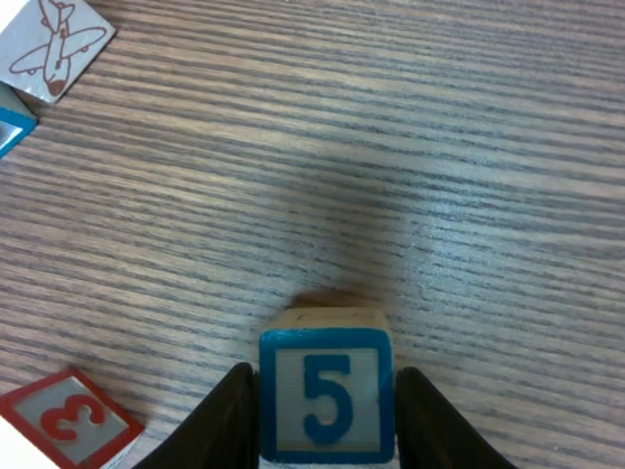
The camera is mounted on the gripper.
distance camera to the white cube at (30, 41) (cm) = 10.9
lateral gap to the white cube at (30, 41) (cm; positive means right) = -8.0
the blue-faced cube at (324, 344) distance from fingertips (cm) = 1.3
